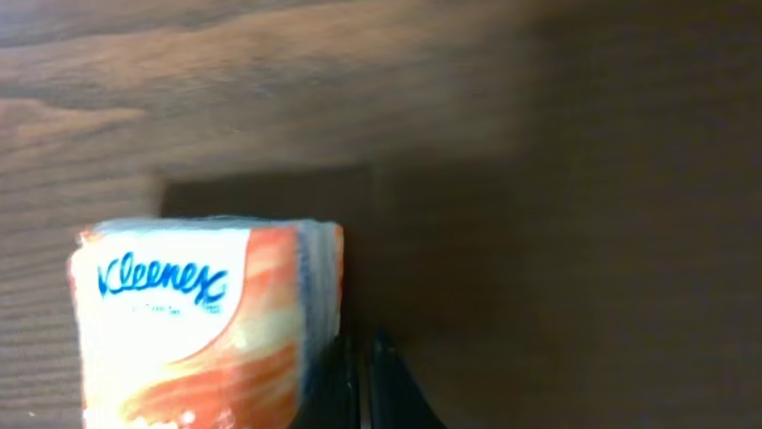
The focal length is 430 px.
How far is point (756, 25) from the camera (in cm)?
8.7
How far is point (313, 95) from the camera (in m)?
0.106
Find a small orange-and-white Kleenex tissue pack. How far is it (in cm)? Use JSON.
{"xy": [207, 294], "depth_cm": 7.5}
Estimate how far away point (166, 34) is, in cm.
11.4
